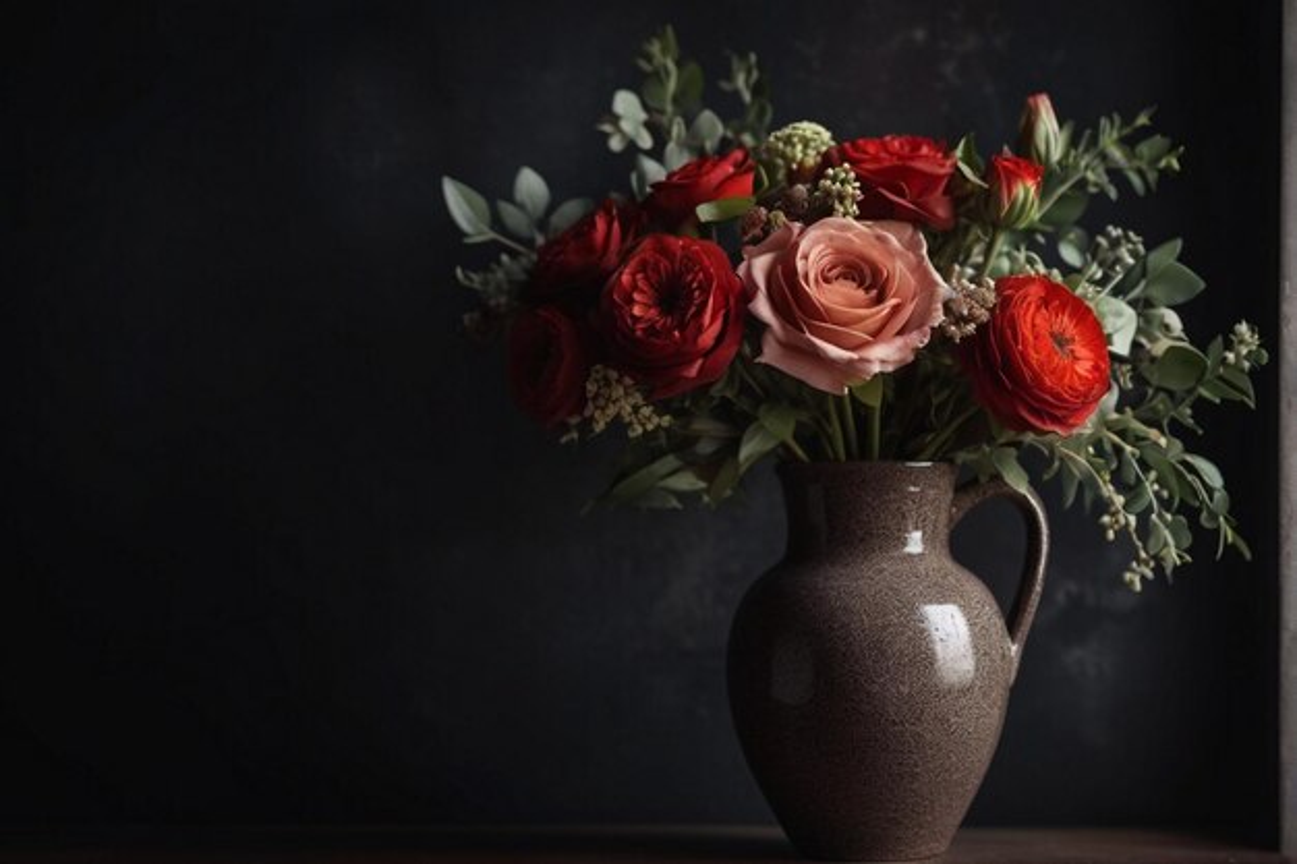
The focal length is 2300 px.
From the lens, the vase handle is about 105.3cm away.
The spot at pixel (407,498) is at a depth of 119.3cm.
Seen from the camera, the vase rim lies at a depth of 102.2cm.
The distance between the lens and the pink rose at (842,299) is 97.2cm.
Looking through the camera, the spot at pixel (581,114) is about 120.4cm away.
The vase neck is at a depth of 102.2cm.
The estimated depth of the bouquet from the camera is 97.3cm.
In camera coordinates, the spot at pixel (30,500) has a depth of 118.9cm.
